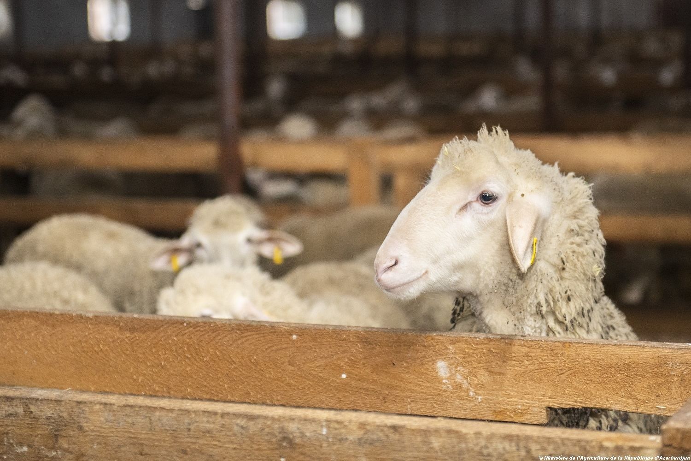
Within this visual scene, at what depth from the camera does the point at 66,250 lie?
3.69 metres

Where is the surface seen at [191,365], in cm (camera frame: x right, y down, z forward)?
(-35, 30, 189)

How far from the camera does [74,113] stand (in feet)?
34.9

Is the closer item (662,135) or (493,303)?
(493,303)

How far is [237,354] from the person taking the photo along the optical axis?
6.13 feet

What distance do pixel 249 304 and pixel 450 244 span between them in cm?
85

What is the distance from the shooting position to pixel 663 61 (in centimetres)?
1533

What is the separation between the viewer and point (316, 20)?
1102 inches

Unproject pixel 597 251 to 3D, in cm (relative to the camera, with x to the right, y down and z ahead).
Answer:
(67, 5, 222)

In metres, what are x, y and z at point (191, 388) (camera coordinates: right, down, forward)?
(-0.35, 0.36, 1.89)

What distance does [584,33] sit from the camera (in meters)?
23.0

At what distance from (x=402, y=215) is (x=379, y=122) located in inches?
250

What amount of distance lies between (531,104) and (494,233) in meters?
8.93

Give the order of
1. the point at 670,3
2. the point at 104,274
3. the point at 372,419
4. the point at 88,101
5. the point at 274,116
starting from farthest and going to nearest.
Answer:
the point at 670,3 > the point at 88,101 > the point at 274,116 > the point at 104,274 > the point at 372,419

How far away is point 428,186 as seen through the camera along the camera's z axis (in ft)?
6.93

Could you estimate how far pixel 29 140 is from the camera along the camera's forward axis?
5375 mm

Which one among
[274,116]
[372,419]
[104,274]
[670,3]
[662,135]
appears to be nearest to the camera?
[372,419]

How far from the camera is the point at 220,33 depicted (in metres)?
4.75

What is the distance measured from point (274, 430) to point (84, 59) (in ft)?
56.7

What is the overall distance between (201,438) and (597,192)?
4.68 metres

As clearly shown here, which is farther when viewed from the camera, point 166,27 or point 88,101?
point 166,27

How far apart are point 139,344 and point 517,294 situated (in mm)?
956

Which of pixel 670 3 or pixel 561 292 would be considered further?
pixel 670 3
